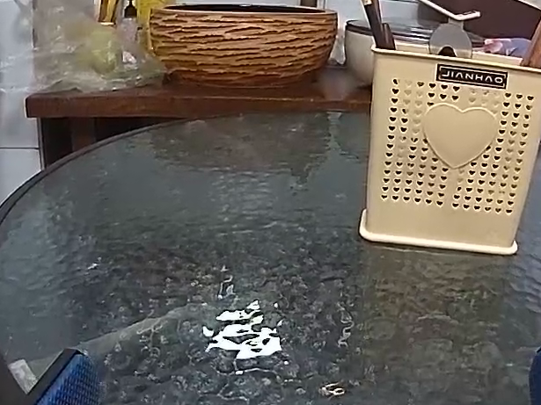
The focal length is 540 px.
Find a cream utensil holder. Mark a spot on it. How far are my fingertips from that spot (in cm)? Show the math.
Where the fingertips would meet: at (314, 335), depth ≈ 13.1 cm
Cream utensil holder: at (449, 158), depth ≈ 40.8 cm
Ahead = object depth - fingertip depth = 40.8 - 13.1 = 27.7 cm
Right of the fingertips ≈ 10.4 cm
Down from the fingertips ≈ -6.3 cm
Straight-line distance = √(ahead² + right² + down²) = √(27.7² + 10.4² + (-6.3)²) = 30.3 cm
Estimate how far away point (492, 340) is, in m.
0.323
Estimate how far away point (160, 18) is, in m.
0.953
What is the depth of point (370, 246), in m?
0.438
